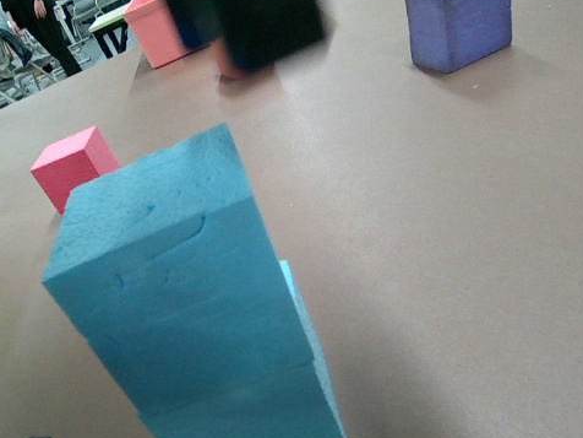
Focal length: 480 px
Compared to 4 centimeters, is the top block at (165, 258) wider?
yes
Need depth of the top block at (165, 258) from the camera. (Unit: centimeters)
12.2 centimeters
